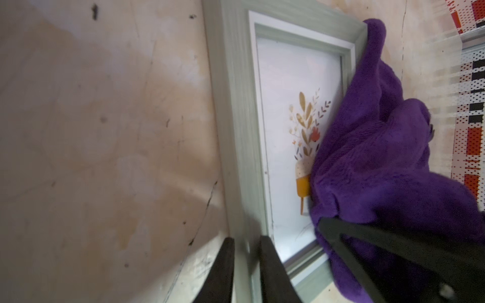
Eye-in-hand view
How far is the cloth seen at (380, 157) from the end of the gripper fingers?
(A) 11.2 cm (B) 16.3 cm
A
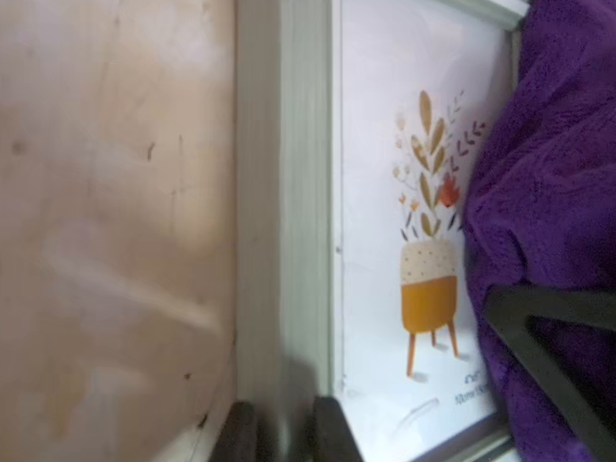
How far is the cloth seen at (607, 209) from the end of the gripper fingers?
(A) 10.4 cm (B) 6.9 cm
A
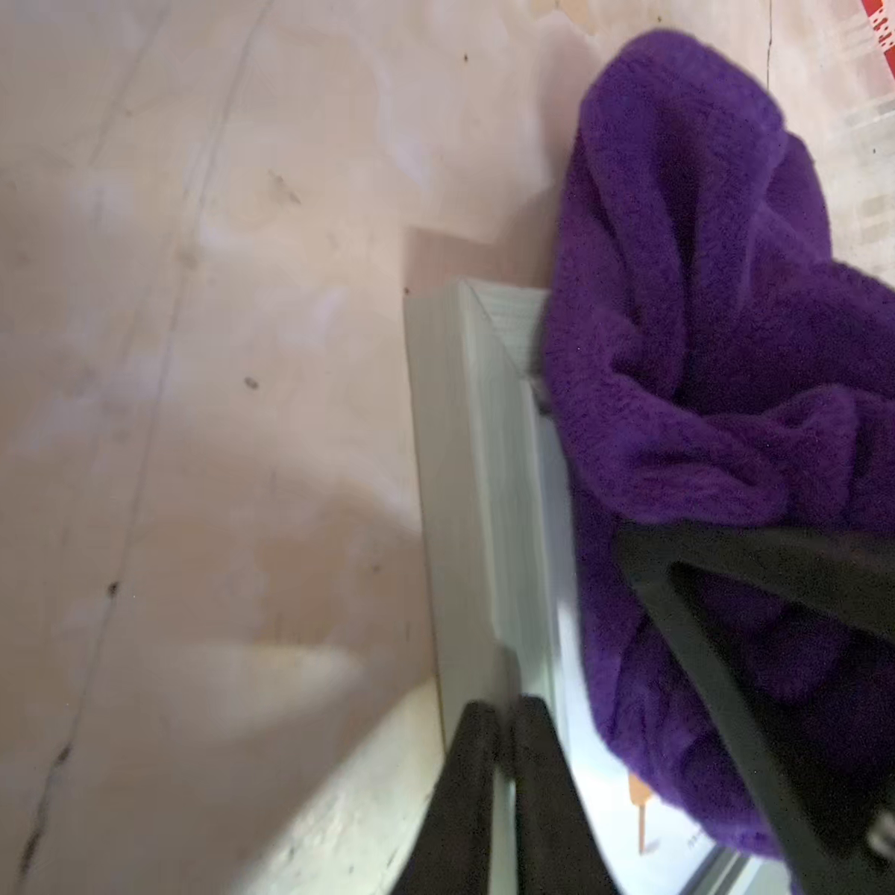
How far is the cloth seen at (744, 386) from the end of the gripper fingers?
(A) 15.9 cm (B) 8.4 cm
B
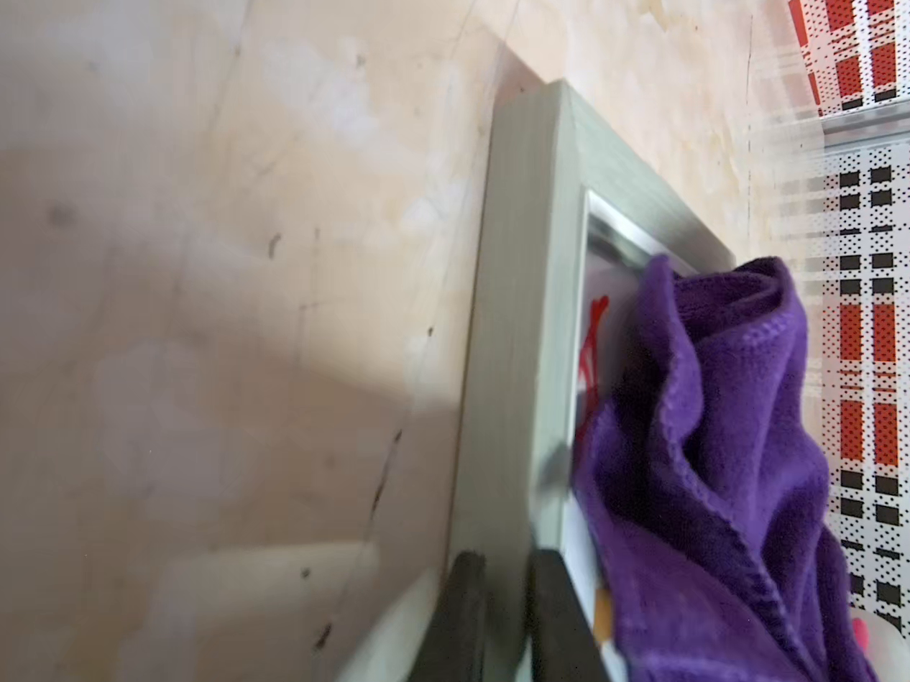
How far is the cloth seen at (717, 473) from the end of the gripper fingers?
(A) 10.6 cm (B) 18.7 cm (C) 6.0 cm (D) 33.0 cm
C
